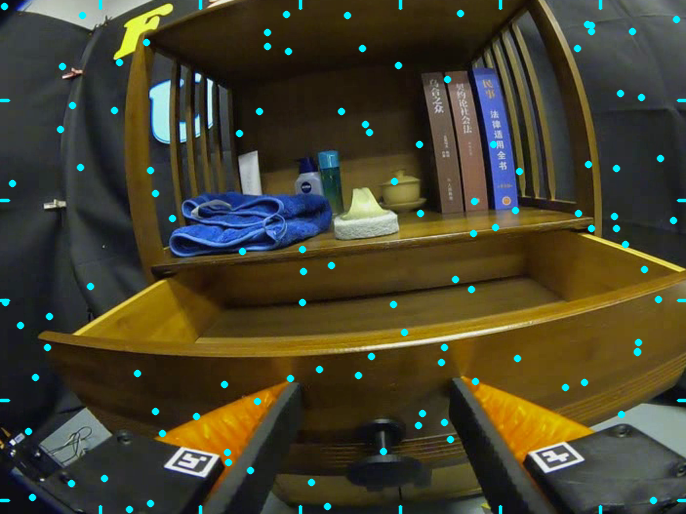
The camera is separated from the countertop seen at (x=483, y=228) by 31.4 cm.
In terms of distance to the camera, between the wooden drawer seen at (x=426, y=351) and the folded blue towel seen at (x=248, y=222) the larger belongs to the folded blue towel.
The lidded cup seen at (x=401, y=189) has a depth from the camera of 53.7 cm.
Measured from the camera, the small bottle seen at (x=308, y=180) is 59.3 cm away.
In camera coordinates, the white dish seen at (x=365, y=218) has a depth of 35.5 cm.
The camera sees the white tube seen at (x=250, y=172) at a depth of 58.1 cm.
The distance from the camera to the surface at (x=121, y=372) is 15.3 cm.
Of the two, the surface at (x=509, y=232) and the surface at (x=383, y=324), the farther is the surface at (x=383, y=324).
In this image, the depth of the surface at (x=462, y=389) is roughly 11.9 cm.
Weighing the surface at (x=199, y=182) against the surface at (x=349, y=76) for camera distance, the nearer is the surface at (x=199, y=182).
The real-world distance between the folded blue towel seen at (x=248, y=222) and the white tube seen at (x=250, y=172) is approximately 25.9 cm.
